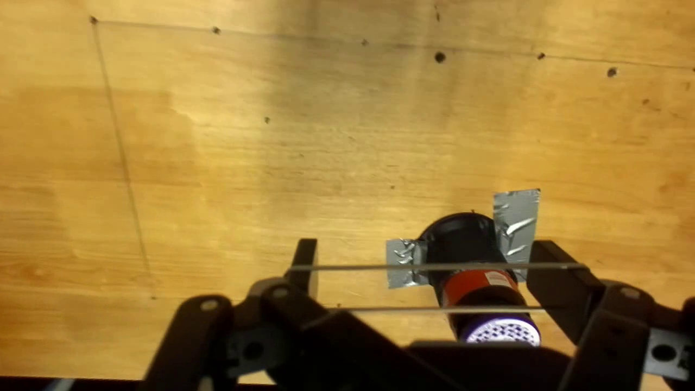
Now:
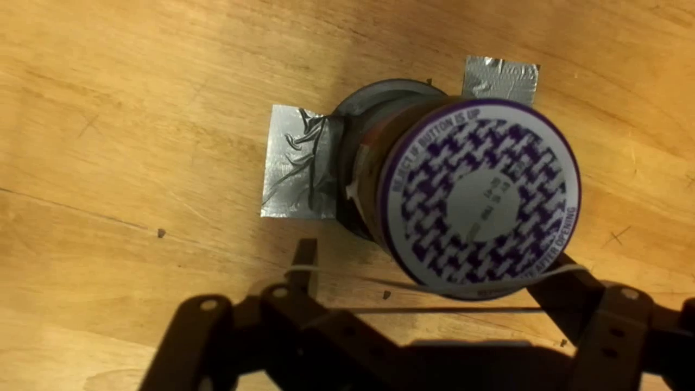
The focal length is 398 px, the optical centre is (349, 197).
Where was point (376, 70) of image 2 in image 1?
[440, 212]
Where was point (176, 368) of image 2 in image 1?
on the gripper
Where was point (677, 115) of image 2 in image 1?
[636, 193]
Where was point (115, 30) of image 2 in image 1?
[299, 226]
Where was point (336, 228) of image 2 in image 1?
[429, 287]
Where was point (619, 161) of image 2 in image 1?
[598, 224]
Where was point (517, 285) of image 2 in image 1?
moved
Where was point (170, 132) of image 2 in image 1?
[335, 263]
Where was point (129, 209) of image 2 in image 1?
[321, 298]
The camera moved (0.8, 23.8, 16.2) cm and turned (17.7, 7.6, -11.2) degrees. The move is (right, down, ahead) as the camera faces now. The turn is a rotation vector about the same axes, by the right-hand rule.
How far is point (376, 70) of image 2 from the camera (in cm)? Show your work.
Match in image 1: (440, 212)
Lens distortion: small
Corrected for the turn = (440, 212) rotated by (-17.7, -7.6, 11.2) degrees = (373, 352)
Parallax in y = 352 - 70 = 282 px
Pixels from centre = 352 - 197 = 155 px
Depth = (focal length * move down - pixels from centre * move ahead) / parallax = (398 * 23.8 - 155 * 16.2) / 282 = (9472.4 - 2511) / 282 = 6961.4 / 282 = 24.7 cm
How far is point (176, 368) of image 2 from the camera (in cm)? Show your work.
Match in image 1: it moves with the camera, so can't triangulate
Depth by eye ~ 8.5 cm
